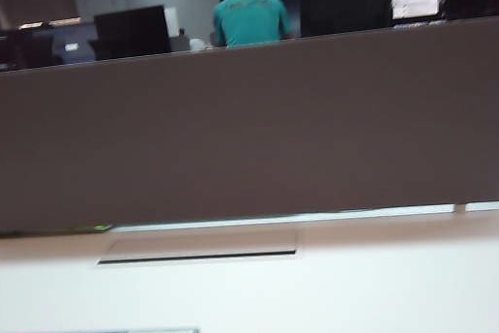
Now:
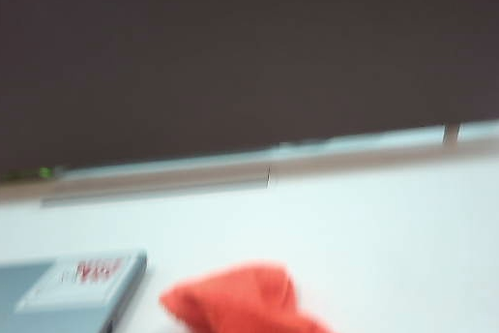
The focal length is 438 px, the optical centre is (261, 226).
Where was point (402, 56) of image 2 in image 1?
[417, 142]
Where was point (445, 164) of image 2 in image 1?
[453, 242]
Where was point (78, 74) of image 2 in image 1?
[133, 148]
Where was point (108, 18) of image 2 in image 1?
[162, 105]
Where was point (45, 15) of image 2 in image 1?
[108, 100]
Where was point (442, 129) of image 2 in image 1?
[450, 205]
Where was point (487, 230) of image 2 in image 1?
[485, 322]
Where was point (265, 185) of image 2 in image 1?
[293, 254]
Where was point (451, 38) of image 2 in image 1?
[461, 129]
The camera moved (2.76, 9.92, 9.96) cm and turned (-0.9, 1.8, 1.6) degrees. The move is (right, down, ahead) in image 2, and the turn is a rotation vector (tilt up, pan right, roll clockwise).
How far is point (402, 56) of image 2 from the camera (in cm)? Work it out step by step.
Match in image 1: (417, 142)
Lens distortion: small
With the camera's turn undone = (417, 142) rotated by (0.9, -1.8, -1.6) degrees = (400, 132)
Parallax in y = 132 - 56 = 76 px
Pixels from centre = 132 - 226 = -94 px
Depth = (focal length * move down - pixels from centre * move ahead) / parallax = (438 * 9.92 - (-94) * 9.96) / 76 = (4344.96 - (-936.24)) / 76 = 5281.2 / 76 = 69.5 cm
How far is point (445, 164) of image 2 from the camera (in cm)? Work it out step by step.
Match in image 1: (453, 242)
Lens distortion: small
With the camera's turn undone = (453, 242) rotated by (0.9, -1.8, -1.6) degrees = (437, 230)
Parallax in y = 230 - 164 = 66 px
Pixels from centre = 230 - 226 = 4 px
Depth = (focal length * move down - pixels from centre * move ahead) / parallax = (438 * 9.92 - 4 * 9.96) / 66 = (4344.96 - 39.84) / 66 = 4305.12 / 66 = 65.2 cm
